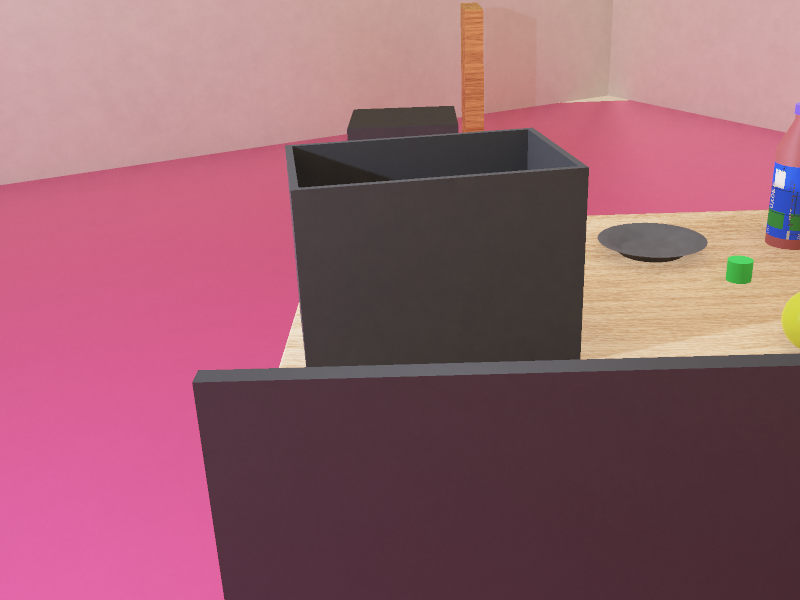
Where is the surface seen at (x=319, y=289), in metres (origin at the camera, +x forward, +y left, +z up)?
(0.894, 0.082, 0.011)

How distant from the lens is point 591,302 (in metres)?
1.123

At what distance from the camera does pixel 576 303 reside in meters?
0.943

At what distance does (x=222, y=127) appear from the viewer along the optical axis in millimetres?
4603

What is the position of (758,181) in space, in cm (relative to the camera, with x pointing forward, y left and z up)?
(374.8, -152.8, 50.5)

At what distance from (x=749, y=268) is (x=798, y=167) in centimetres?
18.7

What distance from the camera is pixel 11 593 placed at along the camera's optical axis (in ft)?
5.088

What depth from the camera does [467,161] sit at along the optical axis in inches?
41.92

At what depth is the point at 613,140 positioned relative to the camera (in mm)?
4548

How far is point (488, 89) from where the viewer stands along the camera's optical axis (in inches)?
207.88

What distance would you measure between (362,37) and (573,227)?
4138 millimetres

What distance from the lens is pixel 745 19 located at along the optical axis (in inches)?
182.49

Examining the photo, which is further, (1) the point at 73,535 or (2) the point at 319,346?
(1) the point at 73,535

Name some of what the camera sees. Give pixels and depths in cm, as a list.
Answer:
- plate [652, 241]: 131.3 cm

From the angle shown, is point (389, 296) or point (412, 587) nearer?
point (412, 587)

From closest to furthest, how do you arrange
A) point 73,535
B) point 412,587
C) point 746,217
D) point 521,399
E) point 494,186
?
1. point 521,399
2. point 412,587
3. point 494,186
4. point 746,217
5. point 73,535

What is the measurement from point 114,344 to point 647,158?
2.727 metres

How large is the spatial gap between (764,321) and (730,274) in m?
0.127
